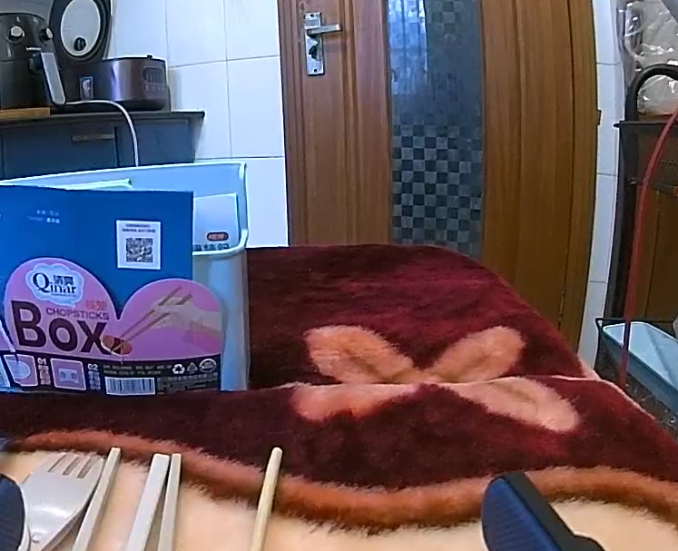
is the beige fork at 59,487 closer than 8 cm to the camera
no
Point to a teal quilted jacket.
not in view
